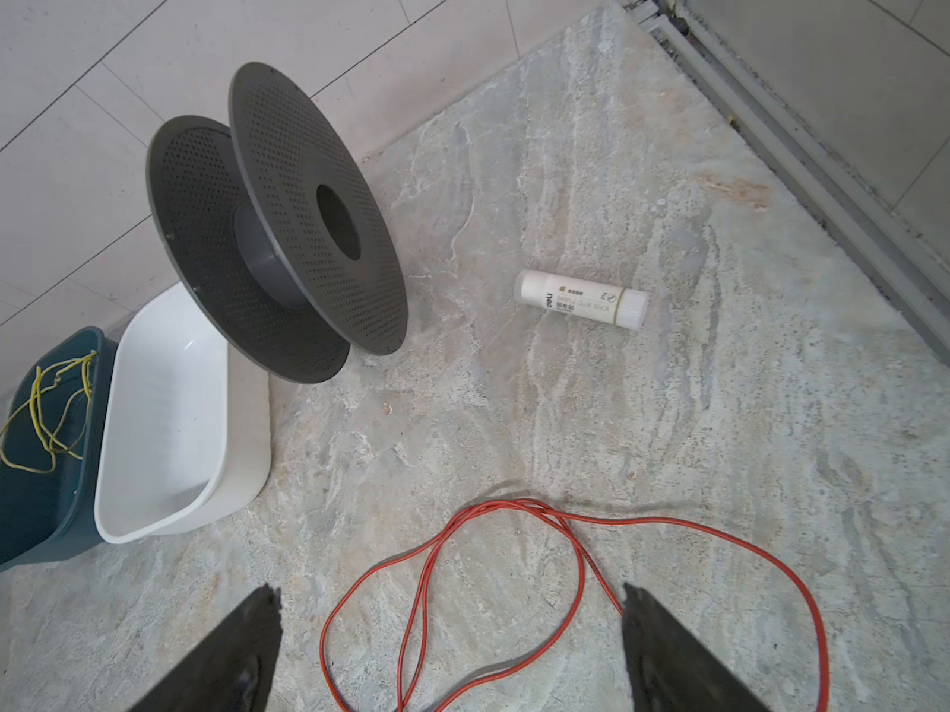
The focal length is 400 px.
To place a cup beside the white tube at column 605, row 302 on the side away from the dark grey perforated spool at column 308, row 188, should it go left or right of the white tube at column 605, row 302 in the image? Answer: Right.
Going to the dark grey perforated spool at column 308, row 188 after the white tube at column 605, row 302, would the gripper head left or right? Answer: Left.
